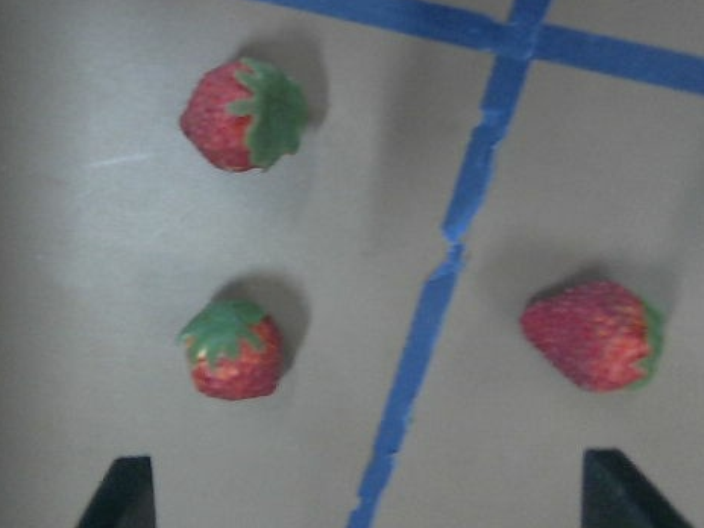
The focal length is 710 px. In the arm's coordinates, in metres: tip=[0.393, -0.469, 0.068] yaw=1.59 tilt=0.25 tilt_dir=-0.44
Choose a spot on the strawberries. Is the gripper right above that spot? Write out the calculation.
Strawberries: pixel (245, 116)
Spot straight below the gripper: (374, 320)
Offset right in the picture ≈ -0.033 m
Offset up in the picture ≈ 0.074 m
Picture right, in the arm's axes = (cos(yaw), sin(yaw)) = (cos(1.59), sin(1.59)) = (-0.019, 1.000)
Picture up, in the arm's axes = (-sin(yaw), cos(yaw)) = (-1.000, -0.019)
Move = offset right * picture right + offset up * picture up = -0.033 * (-0.019, 1.000) + 0.074 * (-1.000, -0.019) = (-0.073, -0.034) m
Goal = tip + move = (0.393, -0.469) + (-0.073, -0.034) = (0.320, -0.503) m
Distance to move = sqrt((-0.073)^2 + (-0.034)^2) = 0.081 m
Lined up (within 0.02 m)? 0.081 >= 0.02, so no
